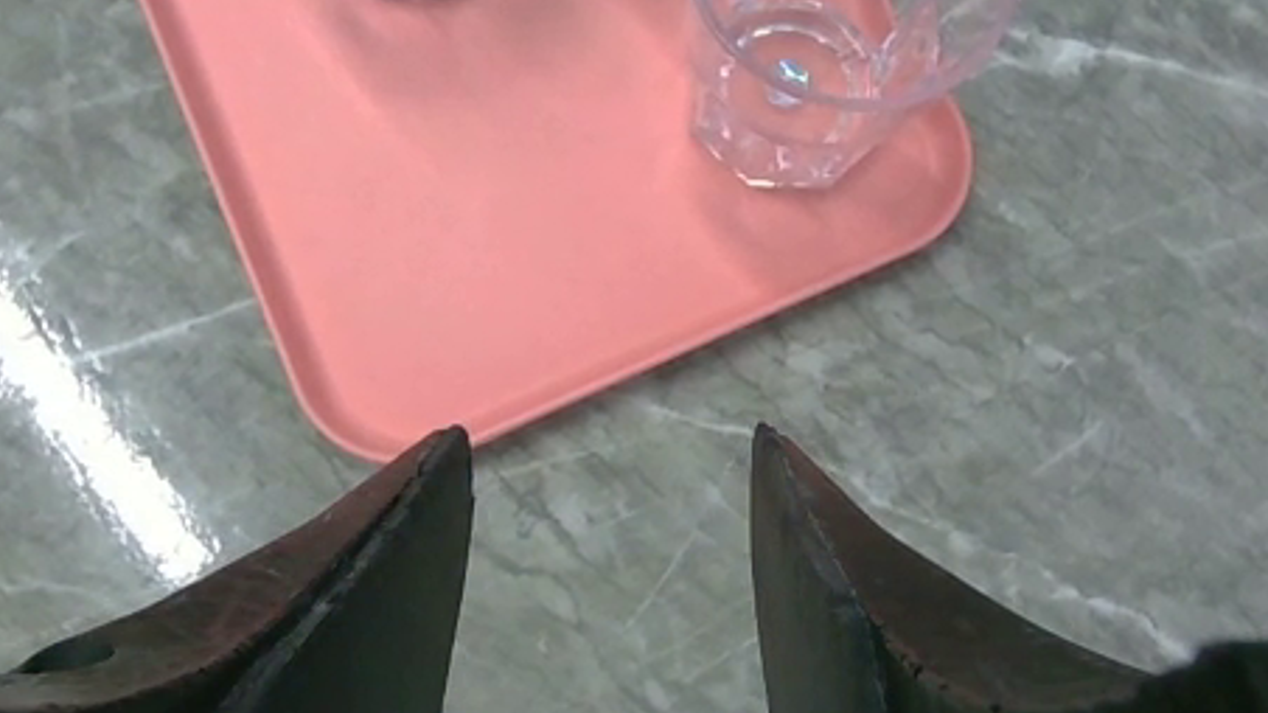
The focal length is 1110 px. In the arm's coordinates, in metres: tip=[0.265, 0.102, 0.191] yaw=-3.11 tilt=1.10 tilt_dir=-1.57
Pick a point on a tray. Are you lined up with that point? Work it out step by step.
Tray: at (483, 223)
Going straight down, the gripper lands at: (591, 521)
Gap right in the picture ~ -0.035 m
Gap up in the picture ~ 0.090 m
Picture right, in the arm's axes = (cos(yaw), sin(yaw)) = (cos(-3.11), sin(-3.11)) = (-1.000, -0.032)
Picture up, in the arm's axes = (-sin(yaw), cos(yaw)) = (0.032, -1.000)
Move = gap right * picture right + gap up * picture up = -0.035 * (-1.000, -0.032) + 0.090 * (0.032, -1.000) = (0.038, -0.089) m
Target = tip + move = (0.265, 0.102) + (0.038, -0.089) = (0.303, 0.013) m
Distance to move = sqrt(0.038**2 + (-0.089)**2) = 0.097 m
Lined up (within 0.02 m)? 0.097 >= 0.02, so no
